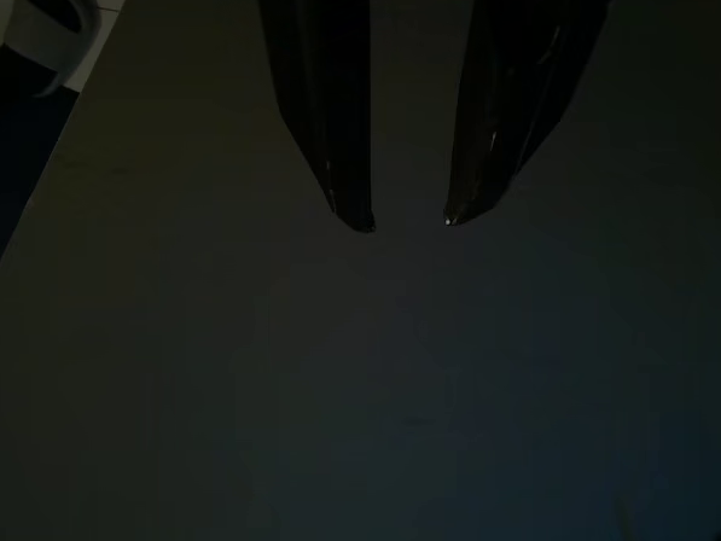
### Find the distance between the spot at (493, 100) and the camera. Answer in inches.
2.9in

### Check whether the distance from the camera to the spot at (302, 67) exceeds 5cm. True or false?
True

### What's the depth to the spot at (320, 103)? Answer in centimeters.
7.2cm

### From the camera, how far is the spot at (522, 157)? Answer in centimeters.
8.1cm

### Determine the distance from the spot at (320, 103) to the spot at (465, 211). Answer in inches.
1.5in

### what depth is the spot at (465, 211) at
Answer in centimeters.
9.5cm

